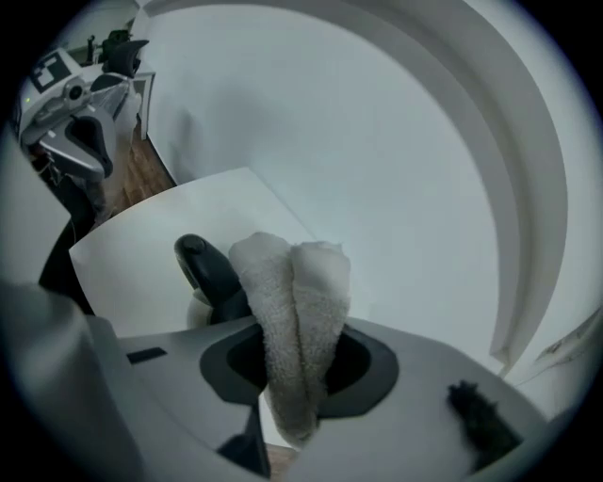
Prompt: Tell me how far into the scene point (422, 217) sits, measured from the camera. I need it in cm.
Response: 31.2 cm

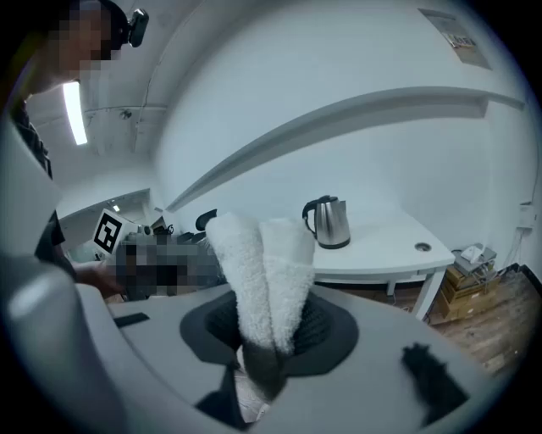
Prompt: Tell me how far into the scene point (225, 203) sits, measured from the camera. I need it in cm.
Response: 149.2 cm

